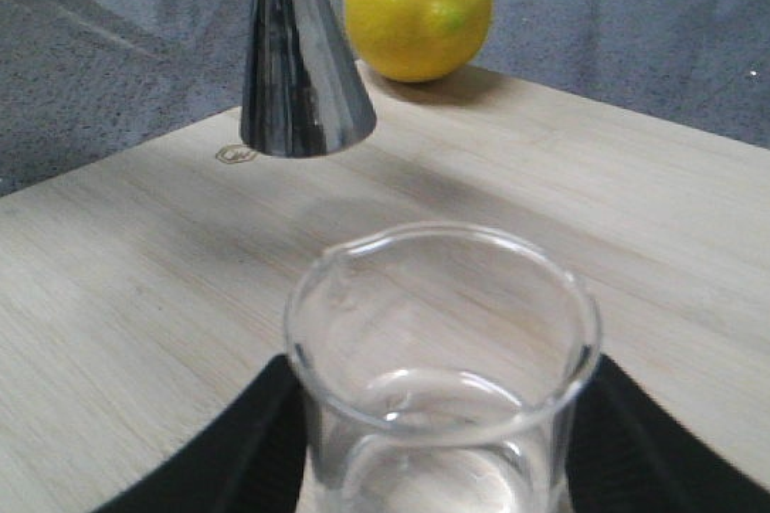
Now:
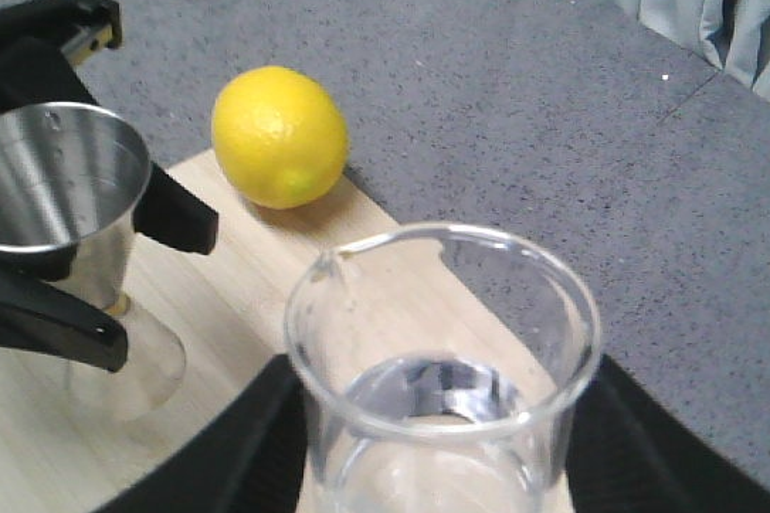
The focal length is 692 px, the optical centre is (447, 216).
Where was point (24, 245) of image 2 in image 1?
out of view
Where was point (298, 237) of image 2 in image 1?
[450, 107]
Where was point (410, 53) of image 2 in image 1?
[514, 15]
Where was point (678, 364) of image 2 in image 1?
out of view
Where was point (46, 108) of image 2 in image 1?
out of view
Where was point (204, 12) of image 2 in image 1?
hidden
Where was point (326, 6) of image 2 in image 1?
hidden
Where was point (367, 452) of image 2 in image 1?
moved
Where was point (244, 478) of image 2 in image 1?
on the gripper
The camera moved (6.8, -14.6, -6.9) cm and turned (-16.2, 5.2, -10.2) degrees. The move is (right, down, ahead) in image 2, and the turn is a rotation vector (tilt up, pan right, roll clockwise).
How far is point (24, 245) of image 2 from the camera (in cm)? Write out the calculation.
In image 1: out of view, so can't triangulate
Depth ≈ 16.4 cm
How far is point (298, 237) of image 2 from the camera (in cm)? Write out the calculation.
In image 1: (450, 107)
Lens distortion: small
Without the rotation = (450, 107) rotated by (16.2, -5.2, 10.2) degrees = (424, -112)
Disparity in y = -112 - 237 = -349 px
Pixels from centre = -112 - 216 = -328 px
Depth = (focal length · move down - pixels from centre · move ahead) / disparity = (692 · (-14.6) - (-328) · (-6.9)) / (-349) = (-10103.2 - 2263.2) / (-349) = -12366.4 / (-349) = 35.4 cm
